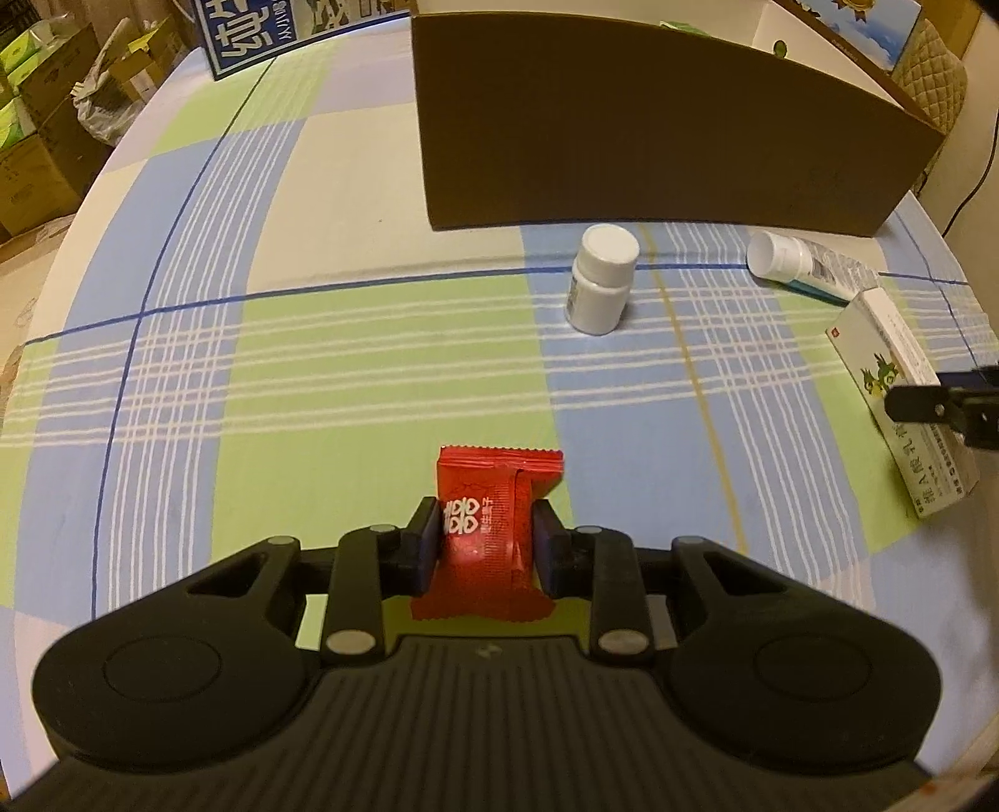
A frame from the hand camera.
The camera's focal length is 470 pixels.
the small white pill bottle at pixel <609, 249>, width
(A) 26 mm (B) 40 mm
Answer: A
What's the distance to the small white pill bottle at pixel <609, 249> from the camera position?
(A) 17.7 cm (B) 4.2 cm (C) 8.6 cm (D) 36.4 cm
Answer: A
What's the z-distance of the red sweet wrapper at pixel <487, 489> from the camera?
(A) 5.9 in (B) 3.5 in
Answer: A
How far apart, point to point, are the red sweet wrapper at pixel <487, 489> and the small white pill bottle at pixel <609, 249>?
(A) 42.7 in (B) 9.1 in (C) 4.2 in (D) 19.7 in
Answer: C
